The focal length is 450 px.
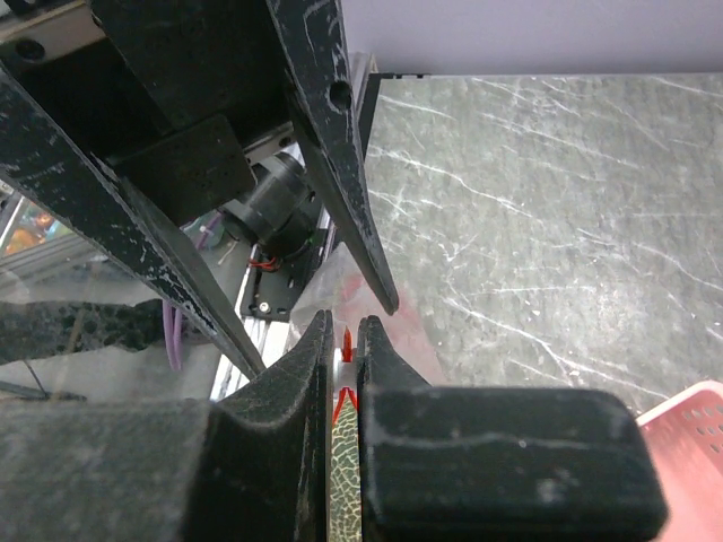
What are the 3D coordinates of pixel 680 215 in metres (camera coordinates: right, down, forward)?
(0.324, -0.055, 0.459)

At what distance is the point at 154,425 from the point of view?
1.30 inches

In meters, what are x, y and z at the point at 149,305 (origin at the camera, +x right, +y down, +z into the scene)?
(-0.277, 0.047, 0.556)

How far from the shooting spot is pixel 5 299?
600 mm

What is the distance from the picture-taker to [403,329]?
18.44 inches

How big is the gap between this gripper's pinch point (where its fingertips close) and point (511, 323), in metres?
0.337

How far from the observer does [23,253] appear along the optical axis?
62.4 centimetres

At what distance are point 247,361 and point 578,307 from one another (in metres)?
0.381

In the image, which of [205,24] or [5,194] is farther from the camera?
[5,194]

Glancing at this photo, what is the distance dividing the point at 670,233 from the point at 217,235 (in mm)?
512

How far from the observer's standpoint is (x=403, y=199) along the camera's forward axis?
528mm

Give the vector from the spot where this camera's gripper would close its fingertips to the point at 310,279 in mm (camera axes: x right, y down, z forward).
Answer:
(-64, -4, 351)

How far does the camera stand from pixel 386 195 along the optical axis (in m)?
0.534

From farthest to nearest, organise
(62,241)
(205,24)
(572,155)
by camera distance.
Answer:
(62,241) > (572,155) > (205,24)

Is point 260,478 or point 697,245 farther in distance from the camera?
point 697,245

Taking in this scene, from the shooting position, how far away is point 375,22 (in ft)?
1.873

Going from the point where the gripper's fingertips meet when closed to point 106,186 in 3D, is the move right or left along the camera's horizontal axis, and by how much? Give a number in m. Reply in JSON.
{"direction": "left", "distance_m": 0.069}

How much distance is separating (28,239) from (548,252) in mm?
700

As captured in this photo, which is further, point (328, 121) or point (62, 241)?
point (62, 241)

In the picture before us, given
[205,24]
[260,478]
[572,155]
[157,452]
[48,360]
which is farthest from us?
[48,360]

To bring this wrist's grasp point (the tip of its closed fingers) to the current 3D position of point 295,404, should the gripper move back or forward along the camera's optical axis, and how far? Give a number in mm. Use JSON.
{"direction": "back", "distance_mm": 77}

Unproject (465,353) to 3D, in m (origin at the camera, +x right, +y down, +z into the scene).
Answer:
(0.097, 0.087, 0.447)

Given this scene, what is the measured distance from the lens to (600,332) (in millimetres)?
431

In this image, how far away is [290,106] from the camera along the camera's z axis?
14.9 centimetres

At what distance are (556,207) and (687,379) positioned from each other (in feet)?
0.683

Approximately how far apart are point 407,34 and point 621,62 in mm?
276

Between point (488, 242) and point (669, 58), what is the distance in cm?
33.5
